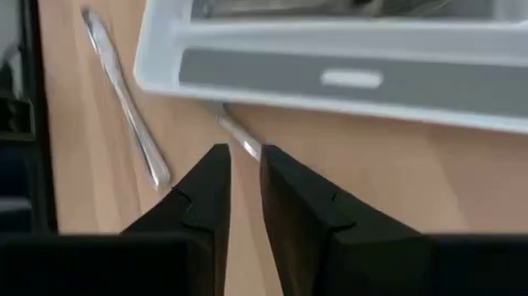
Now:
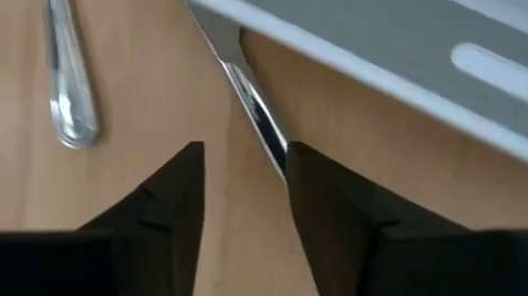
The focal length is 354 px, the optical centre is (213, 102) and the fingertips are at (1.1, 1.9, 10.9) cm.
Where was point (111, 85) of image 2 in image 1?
[172, 154]
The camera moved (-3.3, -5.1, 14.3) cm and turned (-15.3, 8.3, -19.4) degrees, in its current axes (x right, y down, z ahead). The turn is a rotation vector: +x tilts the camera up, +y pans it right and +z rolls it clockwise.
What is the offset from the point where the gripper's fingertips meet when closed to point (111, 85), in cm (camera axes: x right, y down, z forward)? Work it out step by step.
Same point in image 1: (172, 154)
Lens distortion: small
Corrected for the turn = (172, 154) rotated by (15.3, -8.3, 19.4) degrees = (120, 35)
Shift in y = 35 − 85 = -50 px
Pixels from centre = 35 − 102 = -67 px
Depth = (focal length × move down − pixels from centre × move ahead) ÷ shift = (354 × (-5.1) − (-67) × 14.3) ÷ (-50) = (-1805.4 − (-958.1)) ÷ (-50) = -847.3 ÷ (-50) = 16.9 cm
Right of the camera = (x − centre x) × depth ÷ focal length = (111 − 213) × 16.9 ÷ 354 = -4.9 cm
Down from the camera = (y − centre y) × depth ÷ focal length = (85 − 102) × 16.9 ÷ 354 = -0.8 cm
From the fingertips = (right, down, depth) − fingertips = (-4.9, -0.8, 16.9) − (1.1, 1.9, 10.9) = (-6.0, -2.7, 6.0) cm
Would the fingertips close on that exact spot? no
